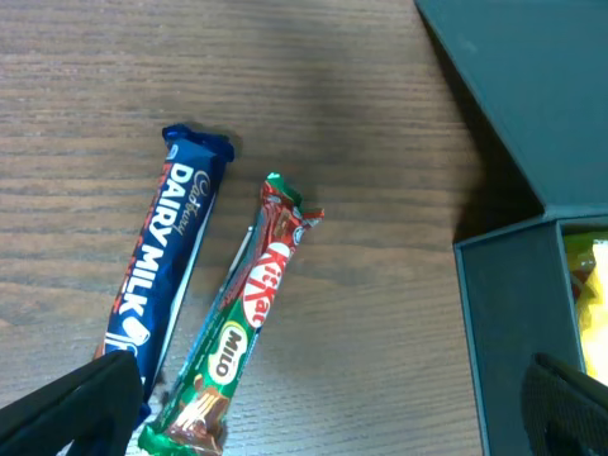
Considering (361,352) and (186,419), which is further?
(361,352)

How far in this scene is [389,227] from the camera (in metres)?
0.239

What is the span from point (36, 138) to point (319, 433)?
0.213m

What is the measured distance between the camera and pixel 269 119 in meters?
0.240

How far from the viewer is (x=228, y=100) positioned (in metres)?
0.239

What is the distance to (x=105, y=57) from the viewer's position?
0.233 m

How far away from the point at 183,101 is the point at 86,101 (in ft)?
0.164

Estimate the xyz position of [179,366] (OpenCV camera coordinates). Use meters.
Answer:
(-0.063, 0.070, 0.210)

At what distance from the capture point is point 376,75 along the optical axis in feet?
0.838

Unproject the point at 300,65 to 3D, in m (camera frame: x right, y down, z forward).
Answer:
(-0.002, -0.099, 0.249)

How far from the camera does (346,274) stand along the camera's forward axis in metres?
0.231

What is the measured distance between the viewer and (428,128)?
0.254m

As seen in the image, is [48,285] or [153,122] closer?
[48,285]

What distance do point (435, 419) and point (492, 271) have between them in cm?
8.9

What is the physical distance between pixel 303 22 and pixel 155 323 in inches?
7.67

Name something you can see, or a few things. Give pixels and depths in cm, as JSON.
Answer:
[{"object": "Dairy Milk bar", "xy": [166, 274], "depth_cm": 19.4}, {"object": "open lid", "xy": [589, 103], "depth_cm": 21.1}, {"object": "KitKat Milo bar", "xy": [241, 336], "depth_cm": 19.0}, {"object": "container", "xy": [514, 331], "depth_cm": 19.5}]

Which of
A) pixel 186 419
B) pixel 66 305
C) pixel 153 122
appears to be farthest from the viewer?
pixel 153 122

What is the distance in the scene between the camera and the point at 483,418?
22.5 centimetres
